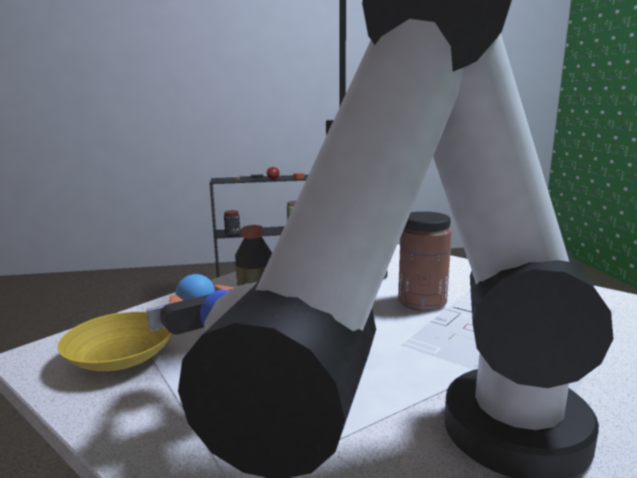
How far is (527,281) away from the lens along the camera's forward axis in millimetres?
387

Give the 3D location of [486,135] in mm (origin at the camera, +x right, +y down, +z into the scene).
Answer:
(132, -82, 382)

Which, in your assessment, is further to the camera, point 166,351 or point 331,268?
point 166,351

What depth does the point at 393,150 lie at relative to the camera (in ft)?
1.097

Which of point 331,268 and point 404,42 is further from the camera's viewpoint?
point 404,42

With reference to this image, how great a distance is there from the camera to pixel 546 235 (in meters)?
0.400

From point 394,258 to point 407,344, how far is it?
0.369m

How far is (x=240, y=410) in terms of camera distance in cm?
29.3

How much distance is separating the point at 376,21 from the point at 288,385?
26.8cm

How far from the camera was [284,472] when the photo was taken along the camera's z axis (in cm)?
29.7

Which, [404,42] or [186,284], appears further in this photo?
[186,284]

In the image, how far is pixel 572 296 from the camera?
381 millimetres

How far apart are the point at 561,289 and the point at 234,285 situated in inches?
23.78

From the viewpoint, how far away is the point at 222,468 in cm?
44.3

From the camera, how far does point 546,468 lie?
0.416 metres

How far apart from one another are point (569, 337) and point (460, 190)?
14.7 centimetres

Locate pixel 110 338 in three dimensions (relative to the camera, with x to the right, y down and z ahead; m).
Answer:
(-0.286, 0.137, 0.668)
